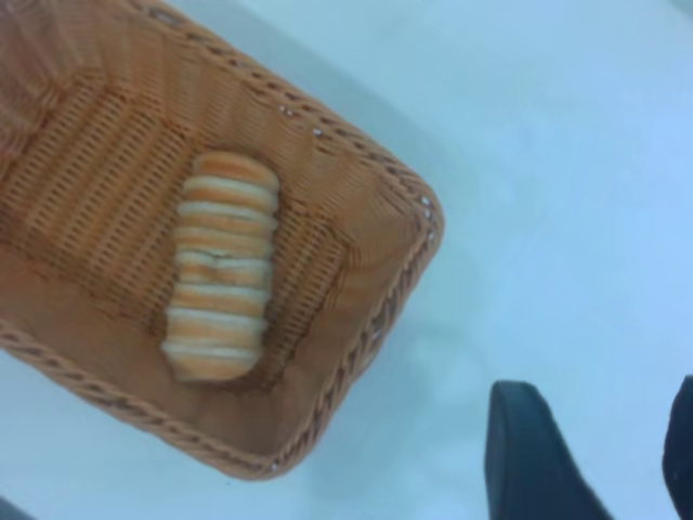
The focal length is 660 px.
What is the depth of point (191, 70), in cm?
39.7
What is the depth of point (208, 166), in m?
0.41
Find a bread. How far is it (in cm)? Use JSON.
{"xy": [227, 222], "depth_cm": 40.0}
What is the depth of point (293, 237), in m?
0.45
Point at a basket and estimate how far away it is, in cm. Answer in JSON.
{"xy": [119, 89], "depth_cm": 44.3}
